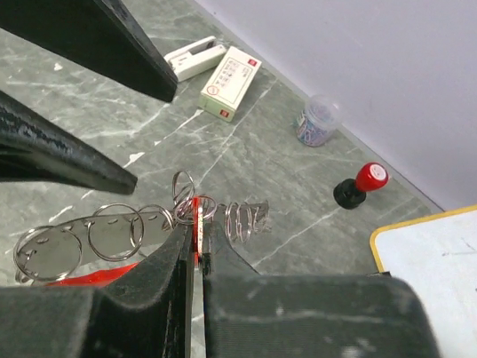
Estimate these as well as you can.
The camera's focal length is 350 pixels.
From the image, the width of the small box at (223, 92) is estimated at two inches.
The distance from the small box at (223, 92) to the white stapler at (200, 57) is three inches.
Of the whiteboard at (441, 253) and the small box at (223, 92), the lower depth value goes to the whiteboard.
